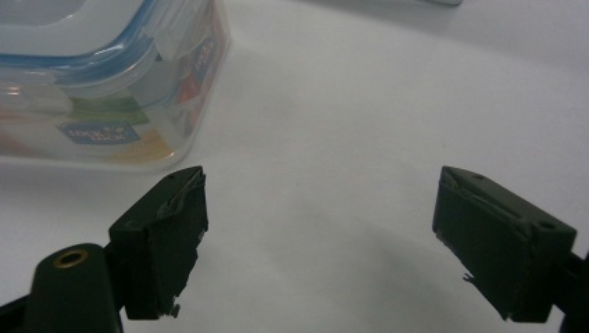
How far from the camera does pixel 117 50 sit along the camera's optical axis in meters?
0.098

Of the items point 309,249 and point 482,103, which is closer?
point 309,249

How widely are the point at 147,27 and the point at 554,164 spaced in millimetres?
190

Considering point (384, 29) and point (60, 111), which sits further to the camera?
point (384, 29)

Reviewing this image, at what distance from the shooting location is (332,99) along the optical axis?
0.568 ft

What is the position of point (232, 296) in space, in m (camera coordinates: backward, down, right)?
(-0.122, 0.053, -0.025)

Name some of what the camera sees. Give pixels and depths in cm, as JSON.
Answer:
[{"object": "blue side label", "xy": [93, 129], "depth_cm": 12.9}]

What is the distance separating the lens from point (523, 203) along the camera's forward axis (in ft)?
0.232

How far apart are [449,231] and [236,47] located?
0.169m

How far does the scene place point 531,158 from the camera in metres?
0.148

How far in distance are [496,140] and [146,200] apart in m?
0.163

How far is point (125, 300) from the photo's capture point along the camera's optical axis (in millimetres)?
65

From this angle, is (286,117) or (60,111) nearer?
(60,111)

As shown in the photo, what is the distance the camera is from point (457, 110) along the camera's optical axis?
0.165 meters

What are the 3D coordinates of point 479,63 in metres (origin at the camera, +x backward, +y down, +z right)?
(-0.181, -0.062, 0.112)

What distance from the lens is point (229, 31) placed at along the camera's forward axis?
0.204 m

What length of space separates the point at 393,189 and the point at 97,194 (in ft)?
0.473

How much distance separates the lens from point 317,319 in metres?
0.117
